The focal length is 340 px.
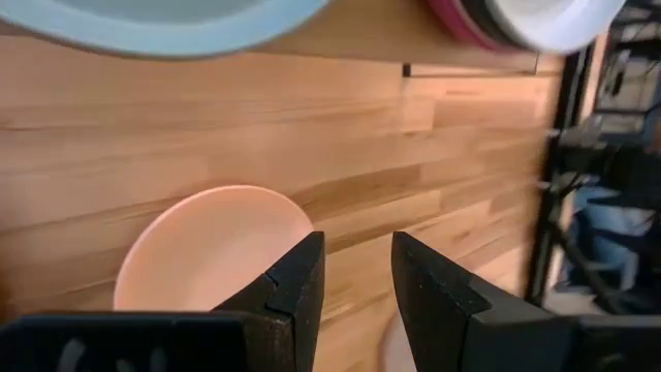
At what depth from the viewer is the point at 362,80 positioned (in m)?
0.361

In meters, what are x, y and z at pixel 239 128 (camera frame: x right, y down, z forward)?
(-0.082, -0.053, 0.295)

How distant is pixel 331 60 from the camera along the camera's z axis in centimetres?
33.3

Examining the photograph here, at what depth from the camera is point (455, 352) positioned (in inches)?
2.55

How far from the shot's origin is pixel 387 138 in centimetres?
40.3

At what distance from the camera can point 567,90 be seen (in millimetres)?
648

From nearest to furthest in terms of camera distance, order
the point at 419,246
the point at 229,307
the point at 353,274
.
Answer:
1. the point at 229,307
2. the point at 419,246
3. the point at 353,274

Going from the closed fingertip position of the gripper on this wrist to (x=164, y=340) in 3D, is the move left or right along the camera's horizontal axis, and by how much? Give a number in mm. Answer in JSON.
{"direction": "left", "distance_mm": 27}

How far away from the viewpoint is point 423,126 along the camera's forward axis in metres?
0.437

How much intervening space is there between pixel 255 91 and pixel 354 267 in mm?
242

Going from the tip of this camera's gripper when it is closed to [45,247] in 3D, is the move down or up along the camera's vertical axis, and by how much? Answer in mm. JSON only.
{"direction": "down", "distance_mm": 22}

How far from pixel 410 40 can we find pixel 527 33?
0.060 meters

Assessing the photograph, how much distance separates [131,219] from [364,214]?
0.246 m

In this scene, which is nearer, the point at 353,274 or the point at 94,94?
the point at 94,94

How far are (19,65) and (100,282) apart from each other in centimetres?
15.8

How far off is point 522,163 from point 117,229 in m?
0.643

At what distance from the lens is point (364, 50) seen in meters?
0.175

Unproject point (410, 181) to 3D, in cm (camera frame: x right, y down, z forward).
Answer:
(10.4, -1.0, 44.6)

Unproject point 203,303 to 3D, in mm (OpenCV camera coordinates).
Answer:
(-120, 107, 312)

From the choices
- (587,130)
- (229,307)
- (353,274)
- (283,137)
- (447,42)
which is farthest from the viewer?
(587,130)

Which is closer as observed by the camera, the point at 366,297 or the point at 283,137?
the point at 283,137

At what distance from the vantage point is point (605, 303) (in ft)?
2.110

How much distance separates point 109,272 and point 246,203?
0.119 m

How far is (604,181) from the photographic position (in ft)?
2.002

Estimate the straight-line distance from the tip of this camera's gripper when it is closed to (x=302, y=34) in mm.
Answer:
102

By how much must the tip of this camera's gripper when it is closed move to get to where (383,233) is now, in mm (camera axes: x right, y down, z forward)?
(57, 38, 329)

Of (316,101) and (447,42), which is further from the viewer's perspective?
(316,101)
